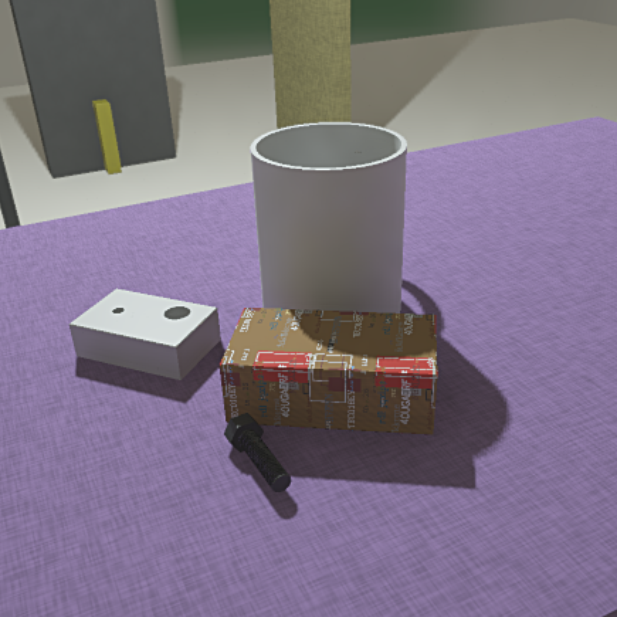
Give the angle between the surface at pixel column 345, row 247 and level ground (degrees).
90°
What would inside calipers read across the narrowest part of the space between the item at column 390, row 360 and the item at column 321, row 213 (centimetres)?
2.4 cm
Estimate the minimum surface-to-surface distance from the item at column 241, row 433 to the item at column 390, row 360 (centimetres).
0.6 cm
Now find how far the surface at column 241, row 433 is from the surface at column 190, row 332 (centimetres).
8.5 cm
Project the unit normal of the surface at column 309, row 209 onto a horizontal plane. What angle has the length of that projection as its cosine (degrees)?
0°
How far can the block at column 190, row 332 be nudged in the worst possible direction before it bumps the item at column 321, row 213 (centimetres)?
3.3 cm
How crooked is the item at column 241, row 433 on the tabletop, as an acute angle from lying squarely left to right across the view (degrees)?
62°
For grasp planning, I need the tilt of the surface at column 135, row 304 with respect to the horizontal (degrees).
0°
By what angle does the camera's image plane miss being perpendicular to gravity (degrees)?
60°
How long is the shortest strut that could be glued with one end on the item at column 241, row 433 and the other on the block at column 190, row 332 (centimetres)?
6.4 cm
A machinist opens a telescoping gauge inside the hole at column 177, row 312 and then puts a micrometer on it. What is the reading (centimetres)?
1.6 cm
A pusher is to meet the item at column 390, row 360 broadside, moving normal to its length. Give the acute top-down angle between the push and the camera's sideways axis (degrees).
81°
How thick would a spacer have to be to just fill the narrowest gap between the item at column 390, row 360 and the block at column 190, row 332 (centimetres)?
2.7 cm
